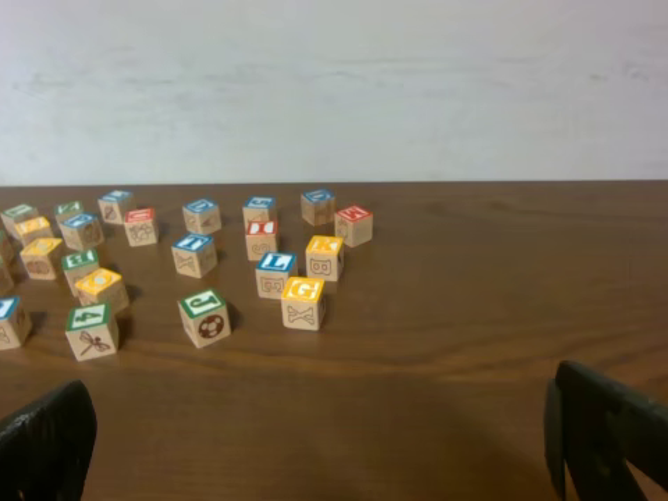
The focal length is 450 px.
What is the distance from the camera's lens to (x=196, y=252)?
41.3cm

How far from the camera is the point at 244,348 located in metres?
0.34

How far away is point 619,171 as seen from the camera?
60.1 centimetres

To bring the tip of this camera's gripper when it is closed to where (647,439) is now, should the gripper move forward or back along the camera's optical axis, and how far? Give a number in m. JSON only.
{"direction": "back", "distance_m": 0.024}

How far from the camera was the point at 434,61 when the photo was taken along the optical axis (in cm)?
53.8

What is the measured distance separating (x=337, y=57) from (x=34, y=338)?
433mm

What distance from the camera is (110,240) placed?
0.49 m

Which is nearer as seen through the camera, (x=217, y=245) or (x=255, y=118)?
(x=217, y=245)

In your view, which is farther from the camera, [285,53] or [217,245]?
[285,53]

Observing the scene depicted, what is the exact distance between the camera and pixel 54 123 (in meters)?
0.59

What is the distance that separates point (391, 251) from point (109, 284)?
0.27m

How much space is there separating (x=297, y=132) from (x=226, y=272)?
0.24 m

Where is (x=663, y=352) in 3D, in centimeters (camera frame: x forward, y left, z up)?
(33.7, -23.7, -7.4)

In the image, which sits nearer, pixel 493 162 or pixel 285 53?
pixel 285 53

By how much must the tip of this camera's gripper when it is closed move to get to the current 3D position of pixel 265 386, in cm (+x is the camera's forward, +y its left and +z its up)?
(21.8, 4.3, -6.0)

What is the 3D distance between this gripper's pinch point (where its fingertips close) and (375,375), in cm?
23.5

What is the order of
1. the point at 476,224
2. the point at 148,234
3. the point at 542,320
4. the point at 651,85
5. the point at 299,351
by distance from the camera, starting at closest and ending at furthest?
the point at 299,351, the point at 542,320, the point at 148,234, the point at 476,224, the point at 651,85

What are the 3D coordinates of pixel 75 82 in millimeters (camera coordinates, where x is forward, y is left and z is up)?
(562, 334, 217)

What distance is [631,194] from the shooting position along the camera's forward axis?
0.57 metres

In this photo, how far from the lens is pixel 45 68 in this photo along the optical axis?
1.817ft

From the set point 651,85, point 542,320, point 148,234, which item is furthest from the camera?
point 651,85

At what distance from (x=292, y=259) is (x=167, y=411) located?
6.30 inches

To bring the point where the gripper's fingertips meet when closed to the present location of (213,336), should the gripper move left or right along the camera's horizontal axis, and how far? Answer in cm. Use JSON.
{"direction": "left", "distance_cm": 8.9}

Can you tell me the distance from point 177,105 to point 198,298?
0.33 meters

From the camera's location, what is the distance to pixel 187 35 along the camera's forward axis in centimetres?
53.0

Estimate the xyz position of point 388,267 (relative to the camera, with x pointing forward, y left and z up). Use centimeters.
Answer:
(43.7, -5.2, -1.7)

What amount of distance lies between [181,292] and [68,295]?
0.11m
